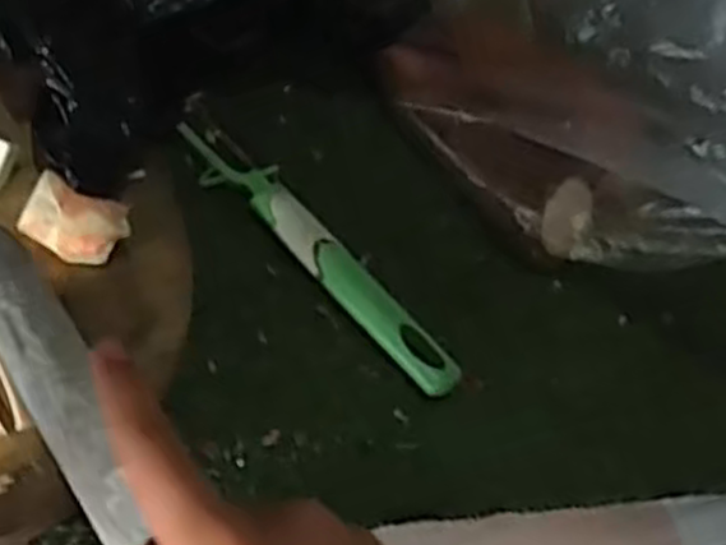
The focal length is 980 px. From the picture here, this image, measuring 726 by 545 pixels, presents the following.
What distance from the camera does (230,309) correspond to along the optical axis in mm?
403

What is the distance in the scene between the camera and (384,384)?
1.326ft

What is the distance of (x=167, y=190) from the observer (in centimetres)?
40.6

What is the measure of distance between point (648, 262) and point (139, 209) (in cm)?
20.4

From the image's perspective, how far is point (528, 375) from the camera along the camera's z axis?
16.92 inches

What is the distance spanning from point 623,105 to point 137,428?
22.5cm

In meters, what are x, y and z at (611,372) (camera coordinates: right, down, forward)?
(0.097, 0.042, 0.444)

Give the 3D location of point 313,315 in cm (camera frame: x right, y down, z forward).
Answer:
(-2.3, 1.8, 41.3)

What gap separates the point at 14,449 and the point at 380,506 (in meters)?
0.138

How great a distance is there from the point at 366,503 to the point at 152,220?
13.9cm

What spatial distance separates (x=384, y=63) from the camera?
478 mm

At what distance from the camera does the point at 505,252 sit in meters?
0.462

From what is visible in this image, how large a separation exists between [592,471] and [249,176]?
182 millimetres

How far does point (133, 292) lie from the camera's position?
371 mm

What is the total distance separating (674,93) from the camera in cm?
37.6

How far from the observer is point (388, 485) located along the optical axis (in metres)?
0.380

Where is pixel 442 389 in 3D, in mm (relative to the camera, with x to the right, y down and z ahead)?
(28, 47, 402)
